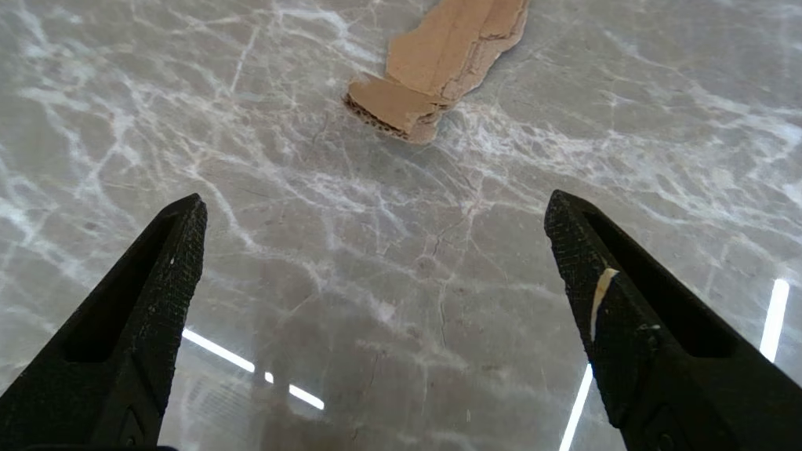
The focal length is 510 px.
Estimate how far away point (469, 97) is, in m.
0.189
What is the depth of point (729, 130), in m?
0.179
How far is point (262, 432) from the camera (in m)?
0.154
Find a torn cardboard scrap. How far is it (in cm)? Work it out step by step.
Location: (443, 55)
Opposite edges: (417, 27), (480, 83)
Apparent size = sqrt((480 - 417)**2 + (83 - 27)**2) = 84 px
Actual size ~ 3.3 cm
Depth = focal length * actual size / apparent size = 510 * 3.3 / 84 = 20.0 cm
